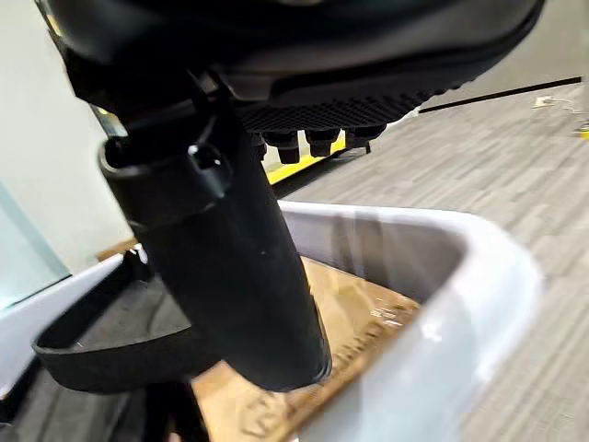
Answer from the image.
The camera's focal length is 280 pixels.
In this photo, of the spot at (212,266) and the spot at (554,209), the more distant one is the spot at (554,209).
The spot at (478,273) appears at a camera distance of 5.4 inches.
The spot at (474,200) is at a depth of 42.9 inches.
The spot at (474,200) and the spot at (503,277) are 45.1 inches apart.
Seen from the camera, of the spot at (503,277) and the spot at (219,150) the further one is the spot at (503,277).
